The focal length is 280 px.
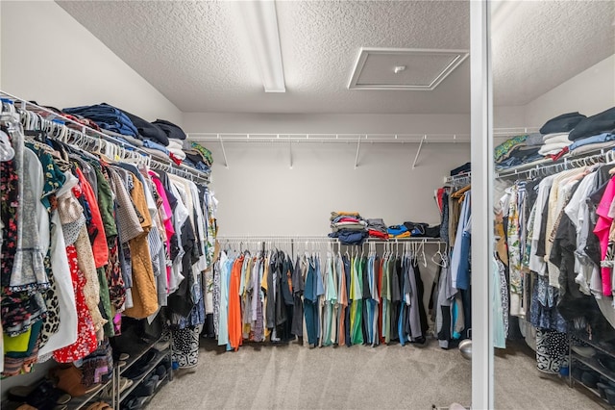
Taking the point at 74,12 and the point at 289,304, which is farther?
the point at 289,304

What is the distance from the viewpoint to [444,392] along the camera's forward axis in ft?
6.82

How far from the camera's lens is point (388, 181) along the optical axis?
10.9ft

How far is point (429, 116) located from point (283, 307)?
2.72m

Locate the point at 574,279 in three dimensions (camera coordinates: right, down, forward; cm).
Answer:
(41, 11, 42)

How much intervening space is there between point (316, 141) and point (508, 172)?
2811 mm

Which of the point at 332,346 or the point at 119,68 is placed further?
the point at 332,346

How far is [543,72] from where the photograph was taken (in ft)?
1.55

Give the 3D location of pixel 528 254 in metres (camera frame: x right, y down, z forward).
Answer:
(0.42, 0.09, 0.52)

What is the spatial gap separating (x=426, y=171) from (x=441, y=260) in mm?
1044

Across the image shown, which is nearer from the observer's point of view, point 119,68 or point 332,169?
point 119,68

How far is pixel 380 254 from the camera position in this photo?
319 cm

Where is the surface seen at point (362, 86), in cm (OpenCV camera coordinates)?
(51, -109, 255)

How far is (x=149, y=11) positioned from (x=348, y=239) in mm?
2332

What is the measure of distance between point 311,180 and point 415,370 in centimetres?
213

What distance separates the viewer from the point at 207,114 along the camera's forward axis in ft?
10.7

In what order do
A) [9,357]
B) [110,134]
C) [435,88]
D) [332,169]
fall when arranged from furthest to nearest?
[332,169] → [435,88] → [110,134] → [9,357]

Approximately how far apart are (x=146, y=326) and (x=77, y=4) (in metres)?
1.99

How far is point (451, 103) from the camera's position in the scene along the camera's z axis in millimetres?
2941

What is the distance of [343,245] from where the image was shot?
10.4 ft

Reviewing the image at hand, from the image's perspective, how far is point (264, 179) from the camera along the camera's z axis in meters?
3.29

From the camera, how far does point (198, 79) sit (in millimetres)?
2438

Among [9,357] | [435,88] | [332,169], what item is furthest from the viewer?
[332,169]
